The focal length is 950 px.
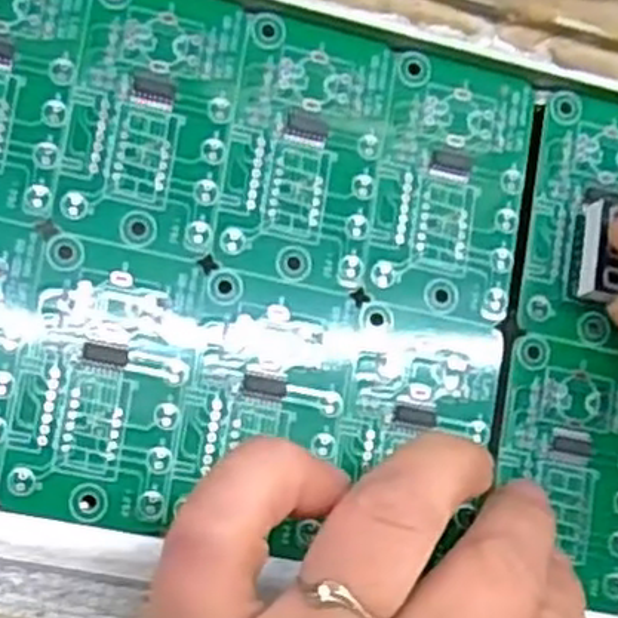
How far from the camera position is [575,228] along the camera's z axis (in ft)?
0.81

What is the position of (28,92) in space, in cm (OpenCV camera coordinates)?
(-6.3, -4.8, 21.4)

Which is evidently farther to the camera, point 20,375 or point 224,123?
point 224,123

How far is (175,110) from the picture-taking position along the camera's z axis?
0.733ft

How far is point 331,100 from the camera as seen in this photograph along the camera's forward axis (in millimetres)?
236

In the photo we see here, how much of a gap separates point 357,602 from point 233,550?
0.075 ft

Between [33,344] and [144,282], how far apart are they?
0.093ft

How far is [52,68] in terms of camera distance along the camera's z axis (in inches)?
8.55

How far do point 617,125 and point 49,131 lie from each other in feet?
0.46

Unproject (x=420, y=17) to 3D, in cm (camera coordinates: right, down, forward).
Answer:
(2.5, -6.8, 24.1)

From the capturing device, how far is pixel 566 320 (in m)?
0.24

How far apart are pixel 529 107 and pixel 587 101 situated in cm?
1.6

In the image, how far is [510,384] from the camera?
9.24 inches

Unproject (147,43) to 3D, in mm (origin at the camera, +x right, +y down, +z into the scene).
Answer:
(-38, -60, 225)

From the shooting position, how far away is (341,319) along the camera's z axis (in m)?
0.23

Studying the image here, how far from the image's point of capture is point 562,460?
0.23 metres

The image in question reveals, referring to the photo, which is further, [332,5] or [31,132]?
[332,5]

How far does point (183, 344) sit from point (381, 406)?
0.159 feet

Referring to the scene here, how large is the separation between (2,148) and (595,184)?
5.65 inches

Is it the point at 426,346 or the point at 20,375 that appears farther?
the point at 426,346

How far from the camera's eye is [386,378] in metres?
0.23
